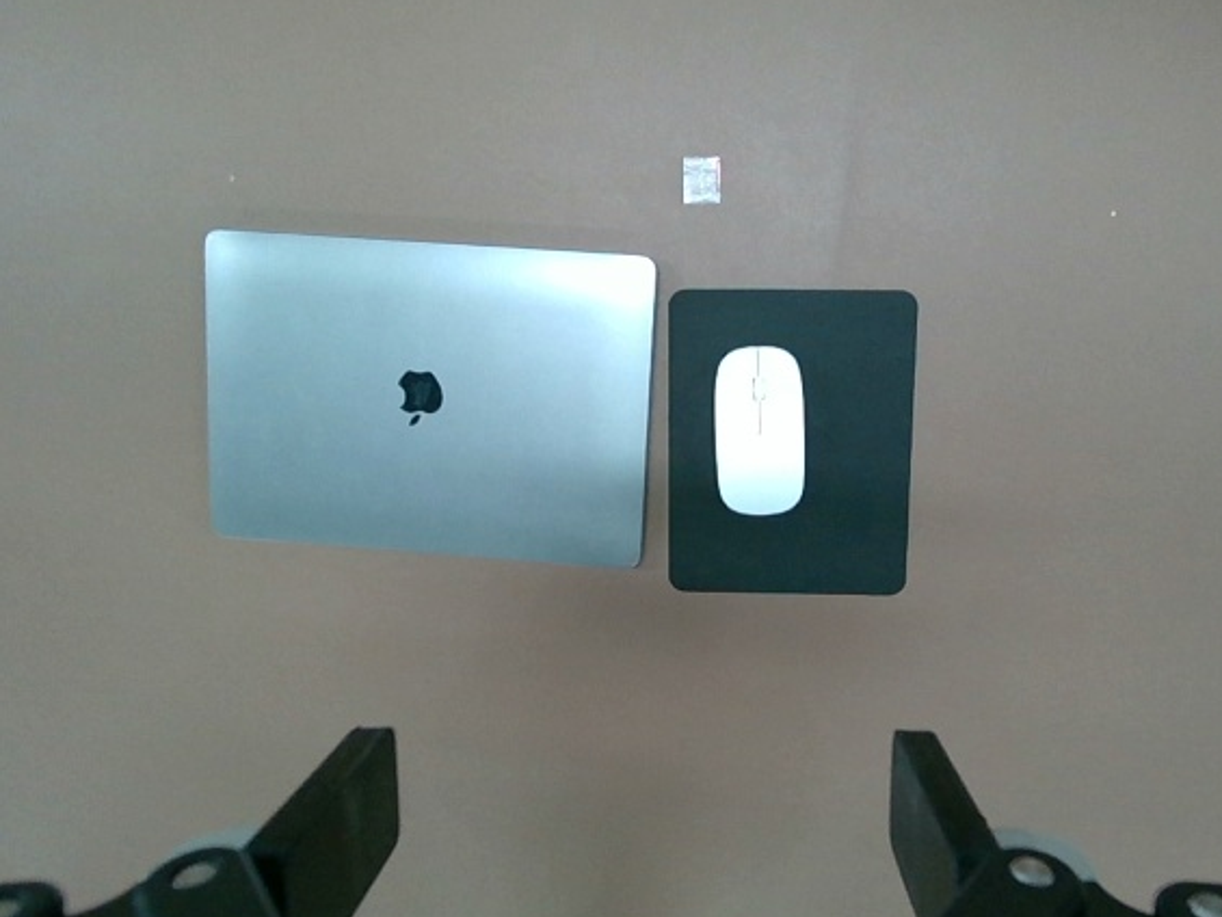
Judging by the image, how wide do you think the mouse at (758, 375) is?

2.3 inches

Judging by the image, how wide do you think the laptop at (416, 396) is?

8.2 inches

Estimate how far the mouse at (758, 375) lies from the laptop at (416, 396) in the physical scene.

9.0 inches

